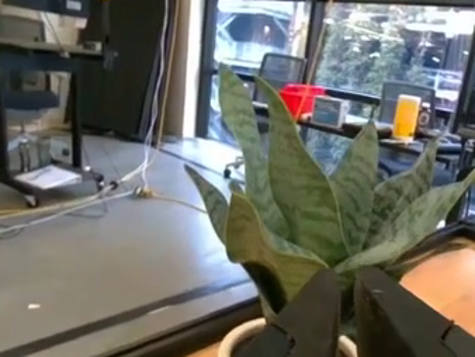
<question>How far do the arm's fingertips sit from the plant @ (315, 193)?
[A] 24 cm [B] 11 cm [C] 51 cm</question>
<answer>[B] 11 cm</answer>
